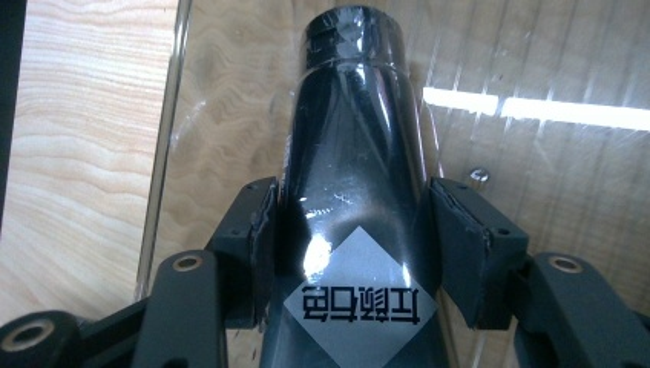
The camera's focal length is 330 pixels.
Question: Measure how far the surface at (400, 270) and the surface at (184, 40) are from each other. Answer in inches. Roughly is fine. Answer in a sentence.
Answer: From the surface at (400, 270) to the surface at (184, 40) it is 3 inches.

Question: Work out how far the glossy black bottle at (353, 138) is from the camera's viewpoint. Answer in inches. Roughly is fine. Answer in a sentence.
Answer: The distance between the lens and the glossy black bottle at (353, 138) is 4 inches.

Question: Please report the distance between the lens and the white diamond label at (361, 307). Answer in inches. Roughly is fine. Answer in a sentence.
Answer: The photo places the white diamond label at (361, 307) at a depth of 3 inches.

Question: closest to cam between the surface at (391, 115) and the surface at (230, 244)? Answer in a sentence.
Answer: Looking at the surface at (391, 115) and the surface at (230, 244), the camera sits closer to the surface at (230, 244).

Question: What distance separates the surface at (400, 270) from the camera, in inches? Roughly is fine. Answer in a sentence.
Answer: The camera is separated from the surface at (400, 270) by 3 inches.

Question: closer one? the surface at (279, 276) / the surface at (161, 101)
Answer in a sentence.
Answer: Between the surface at (279, 276) and the surface at (161, 101), the one more in the foreground is the surface at (279, 276).

